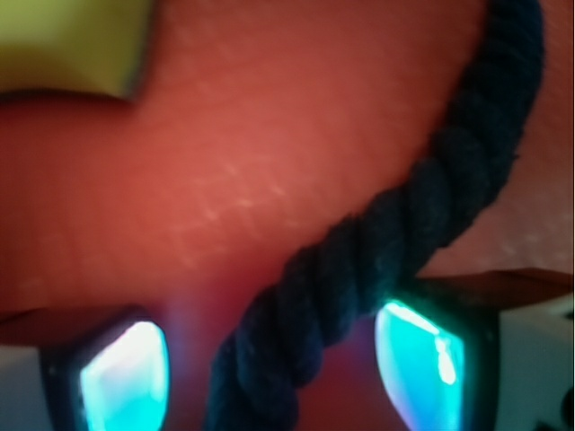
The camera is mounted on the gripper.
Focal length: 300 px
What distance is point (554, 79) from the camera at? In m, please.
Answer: Point (554, 79) sits about 0.081 m away.
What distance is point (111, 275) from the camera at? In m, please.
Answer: Point (111, 275) sits about 0.076 m away.
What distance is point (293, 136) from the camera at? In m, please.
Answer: Point (293, 136) sits about 0.080 m away.
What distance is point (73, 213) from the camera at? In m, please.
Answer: Point (73, 213) sits about 0.076 m away.
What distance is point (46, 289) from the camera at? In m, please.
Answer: Point (46, 289) sits about 0.075 m away.
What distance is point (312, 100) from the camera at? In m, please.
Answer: Point (312, 100) sits about 0.080 m away.
